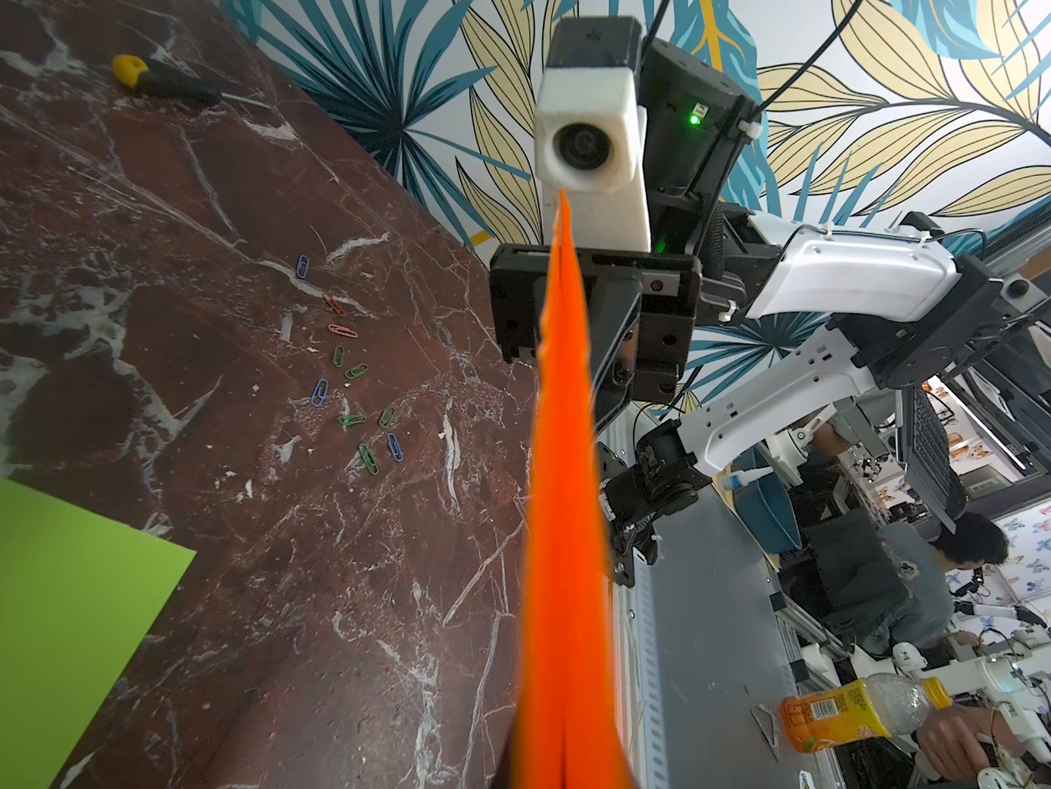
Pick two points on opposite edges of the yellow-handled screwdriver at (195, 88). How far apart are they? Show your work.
Actual span ≈ 15.8 cm
Edge pixels: (112, 68), (271, 107)
Span in pixels = √((271 - 112)² + (107 - 68)²) = 164 px
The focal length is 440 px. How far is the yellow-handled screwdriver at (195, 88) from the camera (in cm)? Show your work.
Distance from the camera = focal length · actual span / span in pixels = 440 · 15.8 / 164 = 42.4 cm
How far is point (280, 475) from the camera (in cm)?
31.8
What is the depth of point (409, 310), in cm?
52.1
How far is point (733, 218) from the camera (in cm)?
32.1
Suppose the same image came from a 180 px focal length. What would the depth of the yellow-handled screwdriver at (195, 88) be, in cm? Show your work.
Distance from the camera = focal length · actual span / span in pixels = 180 · 15.8 / 164 = 17.3 cm
